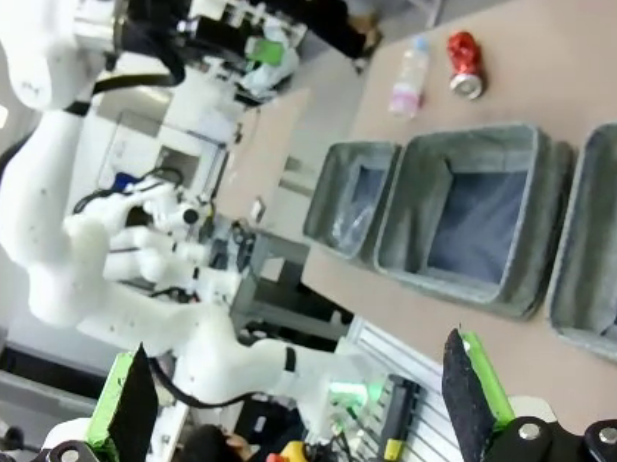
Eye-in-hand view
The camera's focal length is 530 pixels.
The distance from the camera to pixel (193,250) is 260 centimeters.
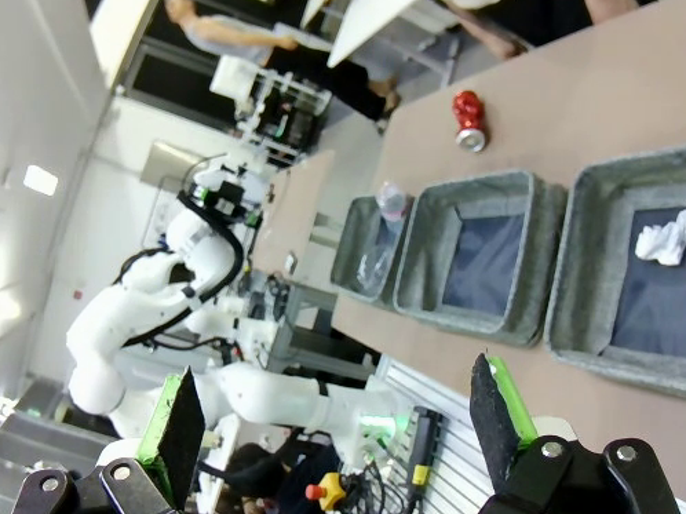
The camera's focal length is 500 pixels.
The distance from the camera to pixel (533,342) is 64 centimeters.
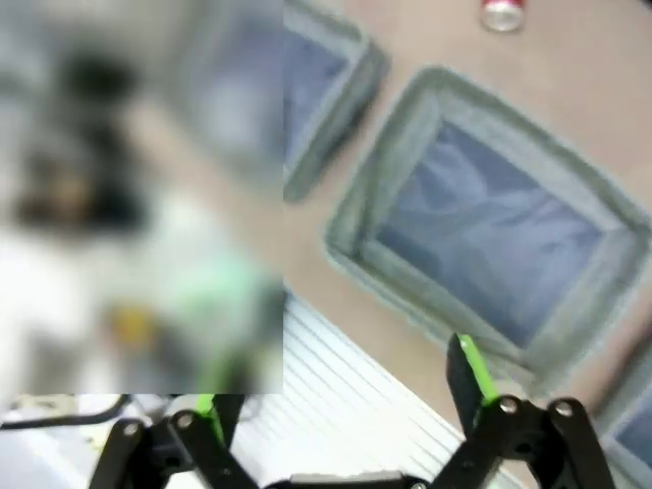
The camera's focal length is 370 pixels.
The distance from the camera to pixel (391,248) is 42 centimeters.
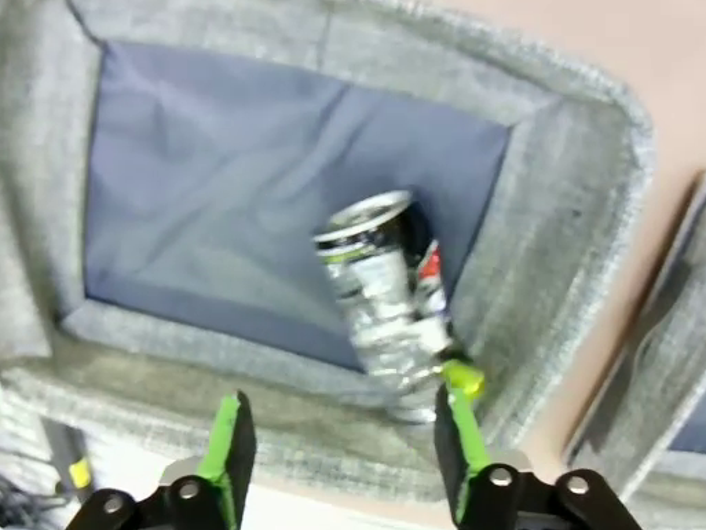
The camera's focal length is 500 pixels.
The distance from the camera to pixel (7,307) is 23 centimeters.
